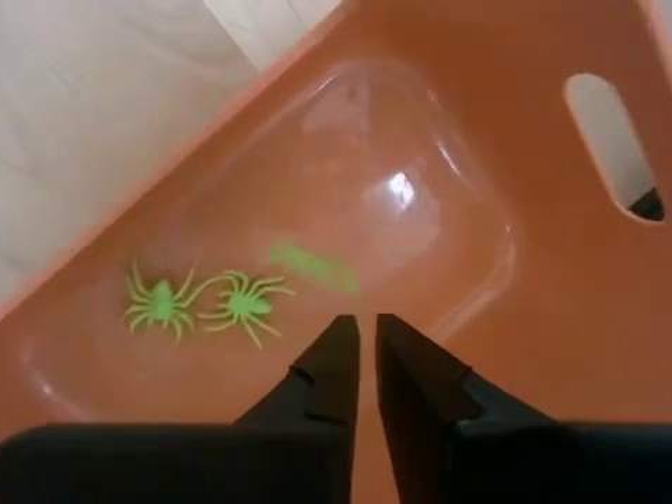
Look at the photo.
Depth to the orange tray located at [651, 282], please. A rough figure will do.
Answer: 0.13 m
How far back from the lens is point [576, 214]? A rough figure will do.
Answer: 0.15 m
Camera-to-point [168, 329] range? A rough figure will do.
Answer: 0.17 m
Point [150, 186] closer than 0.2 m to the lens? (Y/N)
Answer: Y
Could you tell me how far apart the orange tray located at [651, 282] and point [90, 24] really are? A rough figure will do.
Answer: 0.18 m
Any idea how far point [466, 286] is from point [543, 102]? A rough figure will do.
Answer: 0.08 m
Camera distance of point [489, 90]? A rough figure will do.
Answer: 0.14 m
